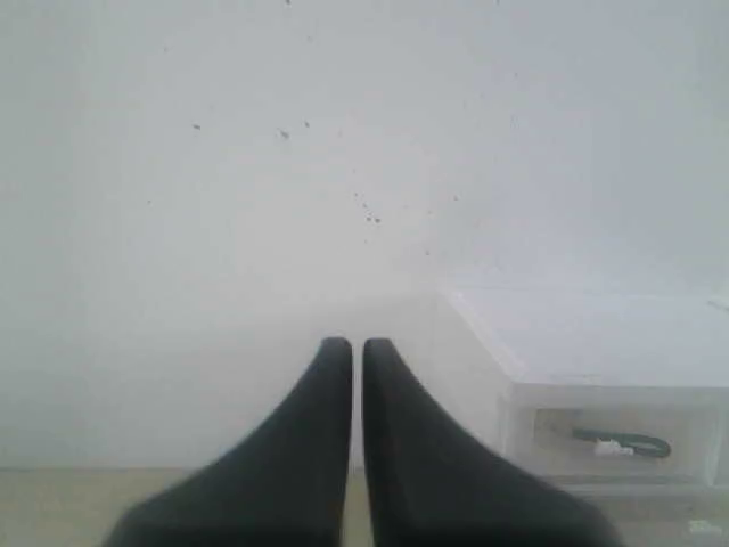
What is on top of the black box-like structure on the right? The box-like structure on the right is white, not black, and its flat top looks mostly bare.
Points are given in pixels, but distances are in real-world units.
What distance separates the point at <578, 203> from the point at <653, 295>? 0.155m.
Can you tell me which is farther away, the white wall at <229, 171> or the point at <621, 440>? The white wall.
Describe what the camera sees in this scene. A mostly bare white wall with scattered dark specks fills the view, and the two dark fingers of the gripper rise from the bottom edge. On the right is a white, flat-topped box-like structure with an opening in its front. A dark, curved object with a small white piece beside it lies inside the opening.
